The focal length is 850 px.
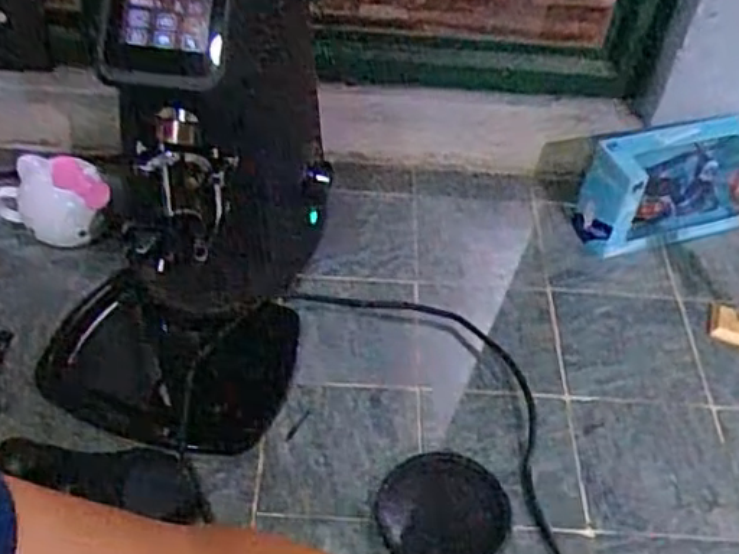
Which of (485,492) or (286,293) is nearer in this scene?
(485,492)

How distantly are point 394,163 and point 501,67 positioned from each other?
0.184 metres

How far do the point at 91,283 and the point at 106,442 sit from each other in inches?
8.55

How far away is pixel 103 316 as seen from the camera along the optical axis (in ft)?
3.032

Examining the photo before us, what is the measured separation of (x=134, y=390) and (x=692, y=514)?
21.89 inches

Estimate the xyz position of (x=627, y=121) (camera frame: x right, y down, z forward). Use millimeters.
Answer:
(344, -207, 1149)

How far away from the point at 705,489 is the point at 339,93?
2.101ft

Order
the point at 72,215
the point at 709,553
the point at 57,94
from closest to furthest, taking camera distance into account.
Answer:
the point at 709,553
the point at 72,215
the point at 57,94

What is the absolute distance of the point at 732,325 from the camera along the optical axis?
3.174 feet

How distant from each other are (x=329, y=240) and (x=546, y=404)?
0.320 meters

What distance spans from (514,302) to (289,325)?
0.259m

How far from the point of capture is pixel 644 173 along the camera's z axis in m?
0.993

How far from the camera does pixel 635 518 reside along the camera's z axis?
0.796 metres

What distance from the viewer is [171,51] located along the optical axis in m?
0.661

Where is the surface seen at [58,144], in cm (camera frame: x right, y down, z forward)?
(-38.9, -16.5, 106.4)

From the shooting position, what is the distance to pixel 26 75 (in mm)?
1076

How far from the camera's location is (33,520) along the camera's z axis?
38.7cm

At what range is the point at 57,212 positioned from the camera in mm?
967

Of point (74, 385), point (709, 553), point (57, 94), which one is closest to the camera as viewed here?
point (709, 553)

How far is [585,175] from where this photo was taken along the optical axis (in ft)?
3.578

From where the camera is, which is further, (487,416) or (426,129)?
(426,129)

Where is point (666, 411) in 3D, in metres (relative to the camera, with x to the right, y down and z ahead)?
(0.307, 0.140, 0.888)

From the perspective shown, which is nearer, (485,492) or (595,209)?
(485,492)
